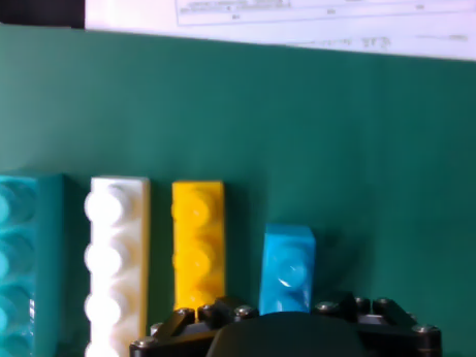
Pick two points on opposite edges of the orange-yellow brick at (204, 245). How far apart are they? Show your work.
True size ≈ 3.2 cm
Opposite edges: (175, 245), (224, 245)
Size in the image = 224 − 175 = 49 px
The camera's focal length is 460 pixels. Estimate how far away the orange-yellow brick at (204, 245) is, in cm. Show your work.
Depth = focal length × true size ÷ size in the image = 460 × 3.2 ÷ 49 = 30.0 cm
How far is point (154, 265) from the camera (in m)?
0.332
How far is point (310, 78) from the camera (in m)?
0.321
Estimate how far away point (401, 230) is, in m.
0.340
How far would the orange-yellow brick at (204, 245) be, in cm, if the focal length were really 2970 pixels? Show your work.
Depth = focal length × true size ÷ size in the image = 2970 × 3.2 ÷ 49 = 194.0 cm
